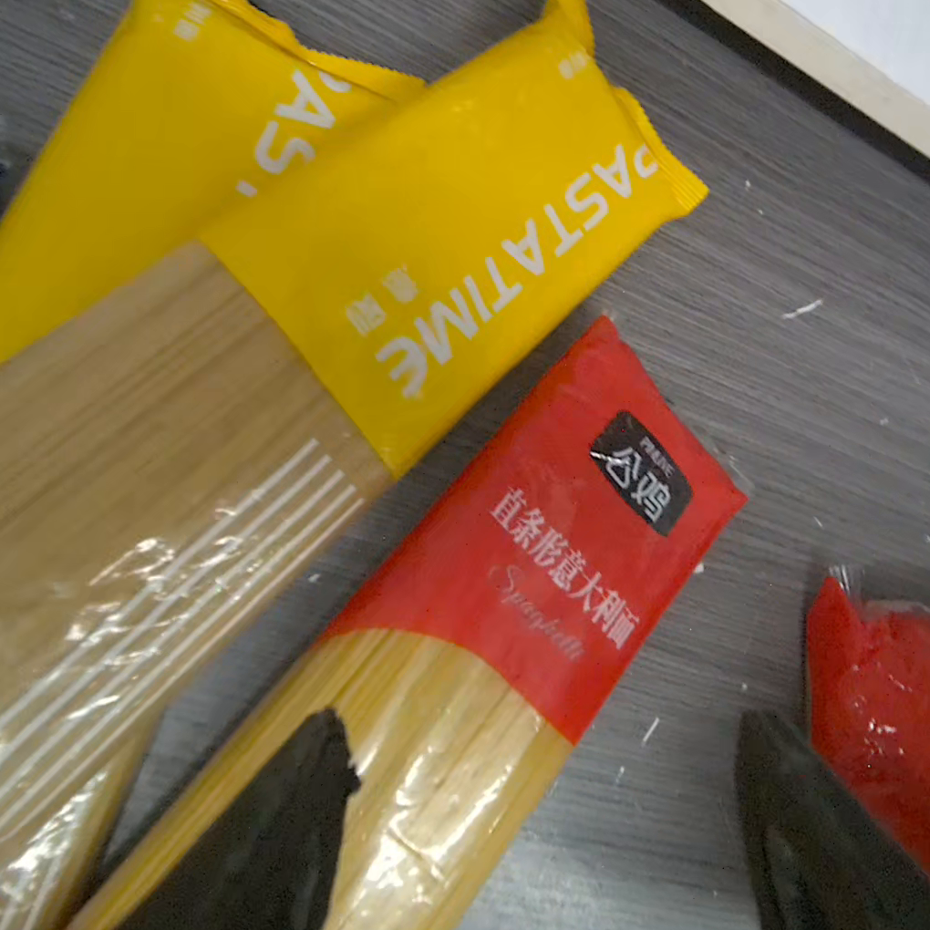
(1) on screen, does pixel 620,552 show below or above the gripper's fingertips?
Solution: above
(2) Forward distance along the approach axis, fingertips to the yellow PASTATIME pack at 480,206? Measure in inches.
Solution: roughly 5.2 in
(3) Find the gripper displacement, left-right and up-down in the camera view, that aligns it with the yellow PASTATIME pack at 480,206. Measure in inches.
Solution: left 0.6 in, up 2.1 in
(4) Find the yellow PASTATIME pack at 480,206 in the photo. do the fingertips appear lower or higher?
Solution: lower
